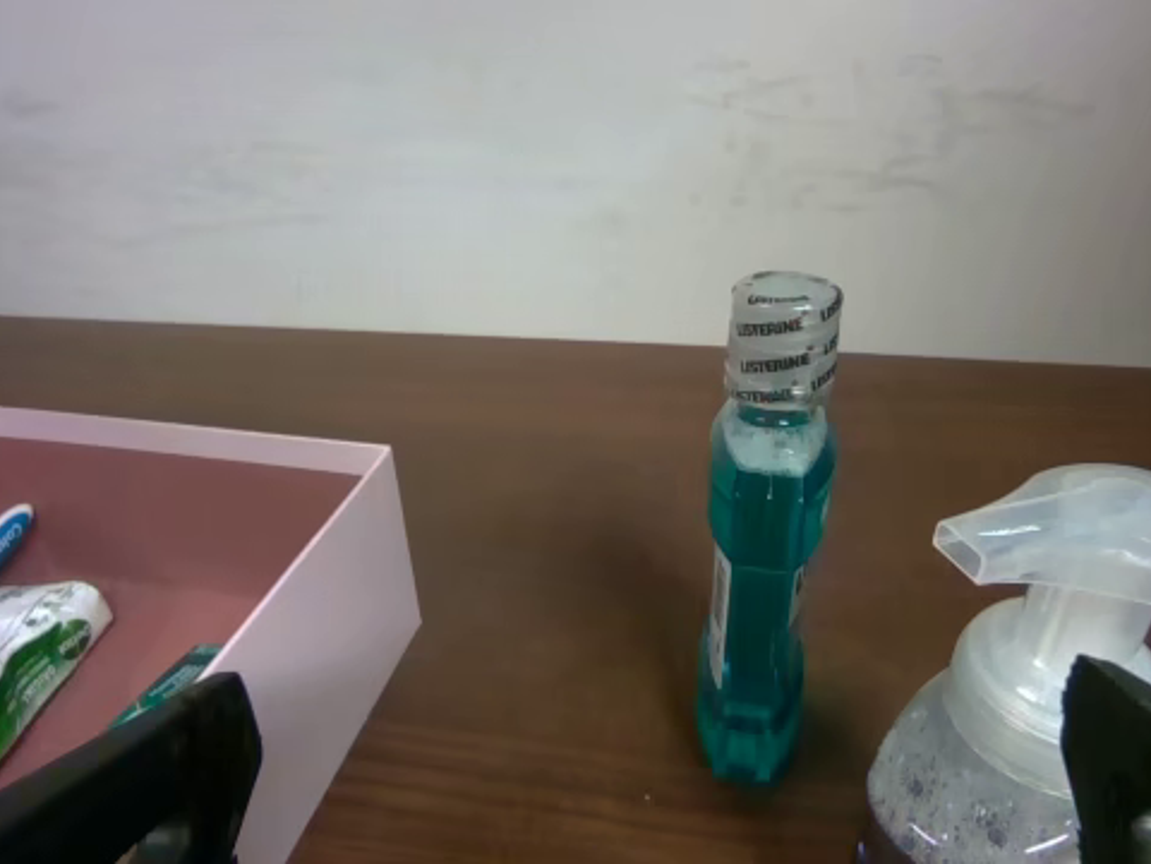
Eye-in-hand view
the blue mouthwash bottle at pixel (770,433) physical width: 0.03 metres
far object the small bottle at pixel (1101,536) vs the blue mouthwash bottle at pixel (770,433): the blue mouthwash bottle
real distance the small bottle at pixel (1101,536) to the blue mouthwash bottle at pixel (770,433): 0.09 metres
